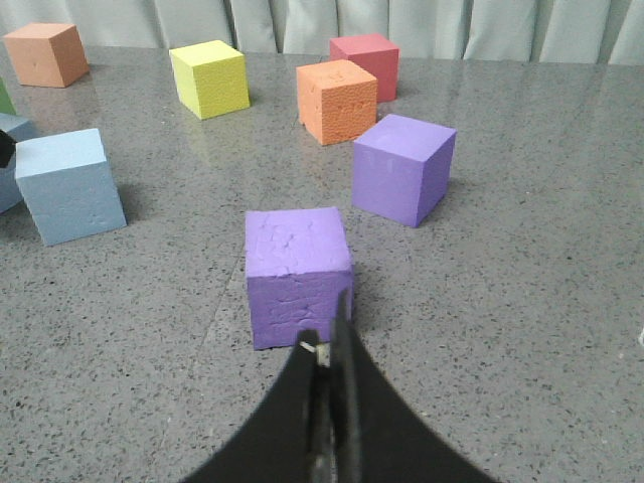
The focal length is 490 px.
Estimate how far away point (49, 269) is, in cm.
35.7
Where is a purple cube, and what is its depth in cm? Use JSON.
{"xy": [404, 155], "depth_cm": 35.8}
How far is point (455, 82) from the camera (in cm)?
62.4
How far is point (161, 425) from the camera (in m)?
0.260
